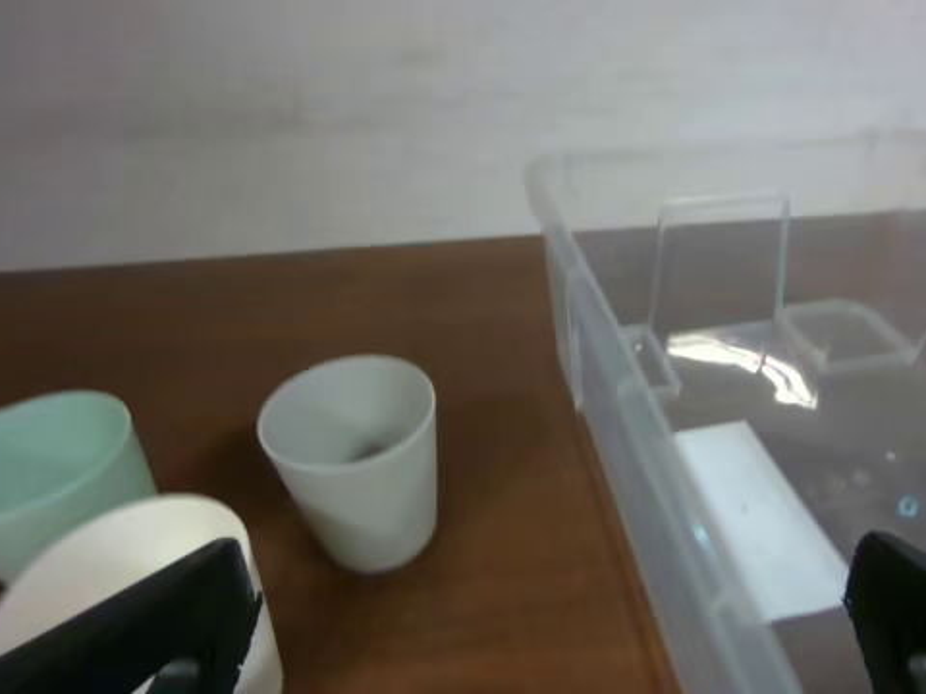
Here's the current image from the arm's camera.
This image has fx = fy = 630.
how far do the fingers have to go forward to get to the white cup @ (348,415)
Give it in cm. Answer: 20.1 cm
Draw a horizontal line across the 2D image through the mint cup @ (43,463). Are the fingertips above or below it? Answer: below
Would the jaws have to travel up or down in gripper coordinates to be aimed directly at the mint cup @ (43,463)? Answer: down
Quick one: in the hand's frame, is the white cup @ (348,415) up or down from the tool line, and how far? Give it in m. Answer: 0.099 m down
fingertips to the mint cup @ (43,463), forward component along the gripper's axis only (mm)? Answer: 170 mm
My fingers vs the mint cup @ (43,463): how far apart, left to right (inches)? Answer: 9.6 in left
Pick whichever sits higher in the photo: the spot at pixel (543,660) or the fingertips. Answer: the fingertips
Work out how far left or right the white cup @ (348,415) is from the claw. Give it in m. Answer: 0.106 m left
